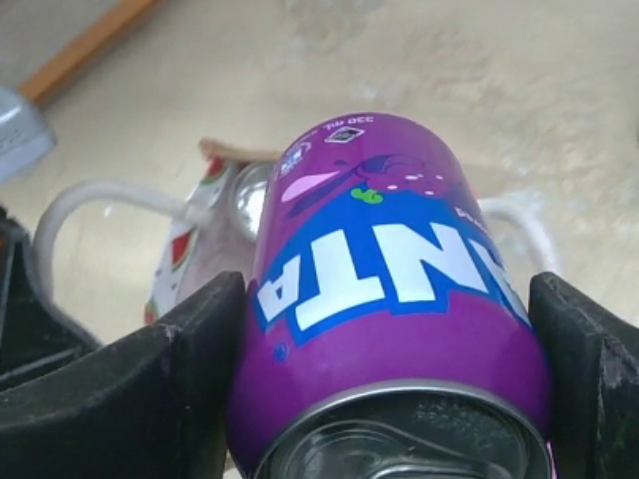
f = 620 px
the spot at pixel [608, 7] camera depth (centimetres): 46.7
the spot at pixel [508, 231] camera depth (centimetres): 47.6
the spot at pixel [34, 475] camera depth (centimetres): 6.6
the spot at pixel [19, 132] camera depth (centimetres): 27.8
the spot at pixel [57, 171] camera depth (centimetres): 57.0
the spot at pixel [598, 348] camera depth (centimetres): 10.0
